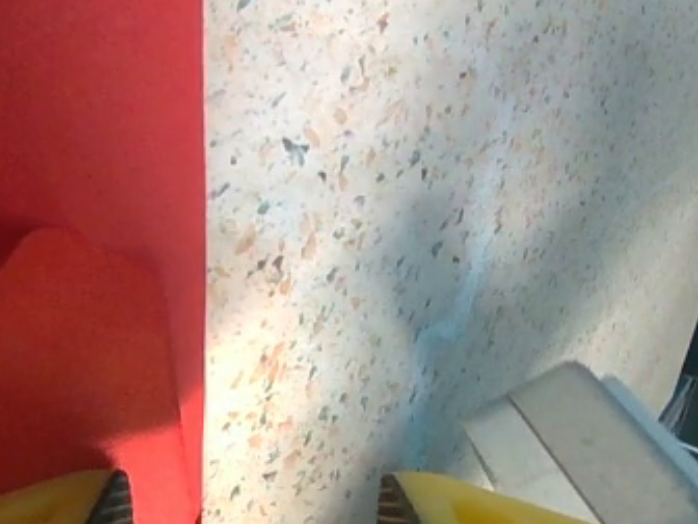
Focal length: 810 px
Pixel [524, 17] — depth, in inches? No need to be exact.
Roughly 6 in
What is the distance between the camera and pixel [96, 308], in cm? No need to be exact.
Roughly 8 cm
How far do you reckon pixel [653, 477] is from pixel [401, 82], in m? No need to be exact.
Roughly 0.07 m
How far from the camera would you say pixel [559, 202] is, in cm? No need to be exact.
Roughly 22 cm
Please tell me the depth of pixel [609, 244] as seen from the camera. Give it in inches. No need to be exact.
Roughly 12 in
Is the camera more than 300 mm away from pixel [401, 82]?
No
